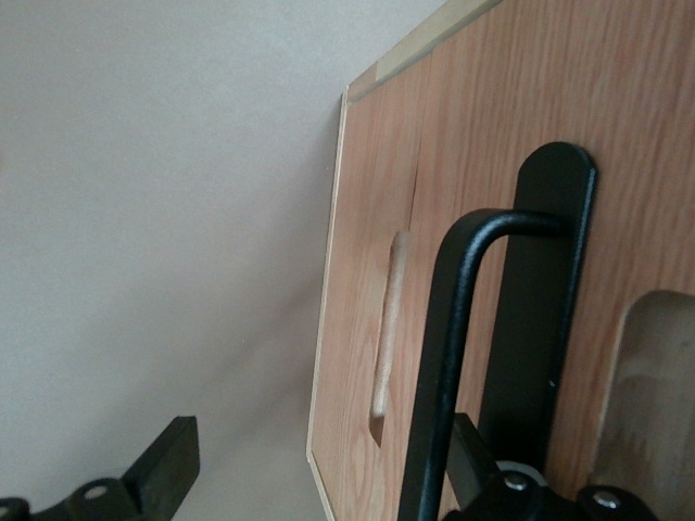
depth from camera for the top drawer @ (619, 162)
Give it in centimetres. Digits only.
10.5
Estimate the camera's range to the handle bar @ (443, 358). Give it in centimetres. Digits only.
11.6
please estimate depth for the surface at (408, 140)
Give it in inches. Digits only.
8.9
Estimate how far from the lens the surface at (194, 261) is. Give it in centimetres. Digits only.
34.0
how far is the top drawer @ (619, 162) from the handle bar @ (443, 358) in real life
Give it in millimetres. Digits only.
68
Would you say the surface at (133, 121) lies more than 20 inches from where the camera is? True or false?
false
